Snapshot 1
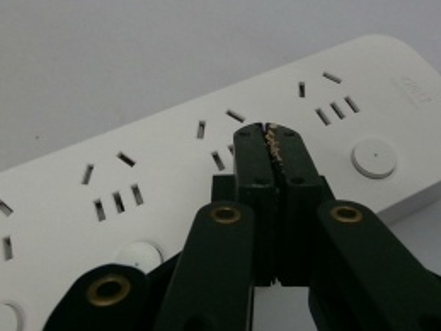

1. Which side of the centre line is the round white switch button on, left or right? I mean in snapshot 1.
Right.
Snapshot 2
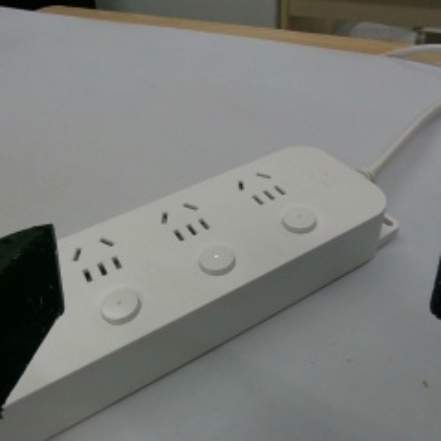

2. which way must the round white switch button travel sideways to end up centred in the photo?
Right.
